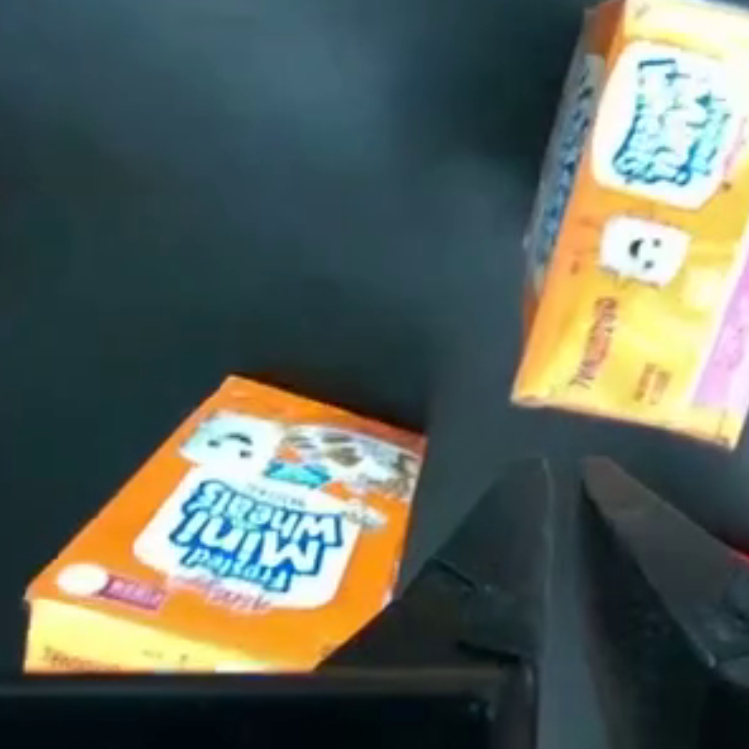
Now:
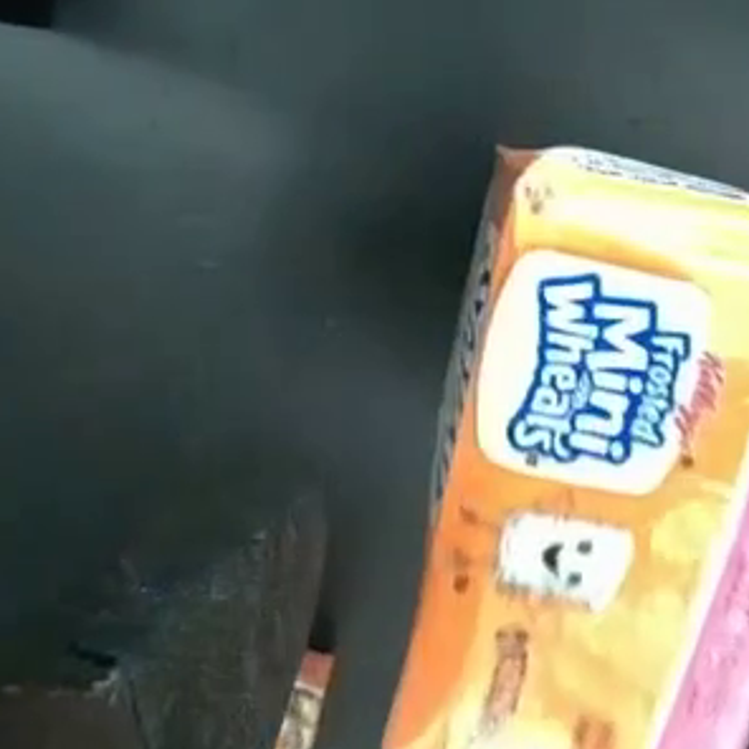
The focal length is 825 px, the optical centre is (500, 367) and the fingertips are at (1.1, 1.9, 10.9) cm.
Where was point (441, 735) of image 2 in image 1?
[554, 375]
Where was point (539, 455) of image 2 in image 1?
[632, 178]
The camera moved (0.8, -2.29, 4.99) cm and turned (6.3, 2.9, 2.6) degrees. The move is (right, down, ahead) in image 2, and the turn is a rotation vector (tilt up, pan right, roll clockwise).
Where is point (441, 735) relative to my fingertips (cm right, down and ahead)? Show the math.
In image 1: (554, 375)
Lens distortion: small
With the camera's turn undone = (554, 375) rotated by (-6.3, -2.9, -2.6) degrees = (515, 465)
Shift in y = 465 - 735 = -270 px
Pixels from centre = 465 - 367 = 98 px
Depth = (focal length * move down - pixels from centre * move ahead) / shift = (825 * (-2.29) - 98 * 4.99) / (-270) = (-1889.25 - 489.02) / (-270) = -2378.27 / (-270) = 8.8 cm
Right of the camera = (x - centre x) * depth / focal length = (441 - 500) * 8.8 / 825 = -0.6 cm
Down from the camera = (y - centre y) * depth / focal length = (735 - 367) * 8.8 / 825 = 3.9 cm
Offset = (right, down, depth) - fingertips = (-0.6, 3.9, 8.8) - (1.1, 1.9, 10.9) = (-1.7, 2.0, -2.1) cm
Between the fingers? maybe
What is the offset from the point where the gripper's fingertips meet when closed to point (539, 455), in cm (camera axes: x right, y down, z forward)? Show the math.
In image 1: (632, 178)
Lens distortion: small
With the camera's turn undone = (632, 178) rotated by (-6.3, -2.9, -2.6) degrees = (581, 268)
Shift in y = 268 - 455 = -187 px
Pixels from centre = 268 - 367 = -99 px
Depth = (focal length * move down - pixels from centre * move ahead) / shift = (825 * (-2.29) - (-99) * 4.99) / (-187) = (-1889.25 - (-494.01)) / (-187) = -1395.24 / (-187) = 7.5 cm
Right of the camera = (x - centre x) * depth / focal length = (539 - 500) * 7.5 / 825 = 0.4 cm
Down from the camera = (y - centre y) * depth / focal length = (455 - 367) * 7.5 / 825 = 0.8 cm
Offset = (right, down, depth) - fingertips = (0.4, 0.8, 7.5) - (1.1, 1.9, 10.9) = (-0.7, -1.1, -3.4) cm
Between the fingers? no
